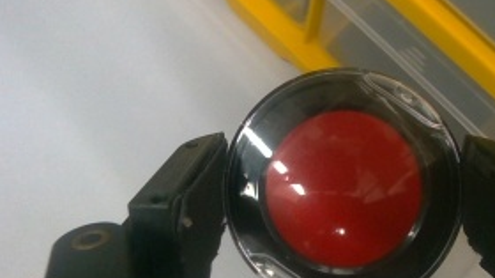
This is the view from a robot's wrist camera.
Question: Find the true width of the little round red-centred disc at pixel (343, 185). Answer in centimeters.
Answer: 3.5 cm

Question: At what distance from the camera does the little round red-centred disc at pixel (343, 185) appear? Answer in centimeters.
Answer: 8.5 cm

